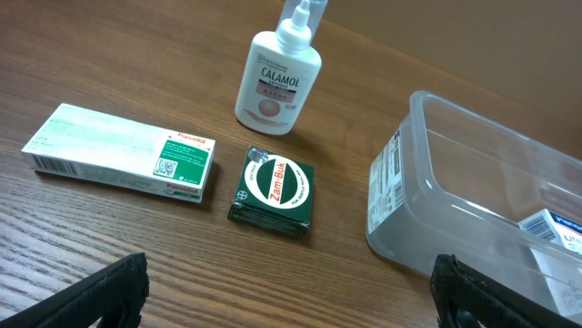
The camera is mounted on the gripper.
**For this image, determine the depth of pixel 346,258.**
9.8 in

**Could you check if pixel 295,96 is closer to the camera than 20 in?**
Yes

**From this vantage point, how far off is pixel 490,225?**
7.3 in

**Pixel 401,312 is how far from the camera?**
9.3 in

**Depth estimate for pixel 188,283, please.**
7.8 in

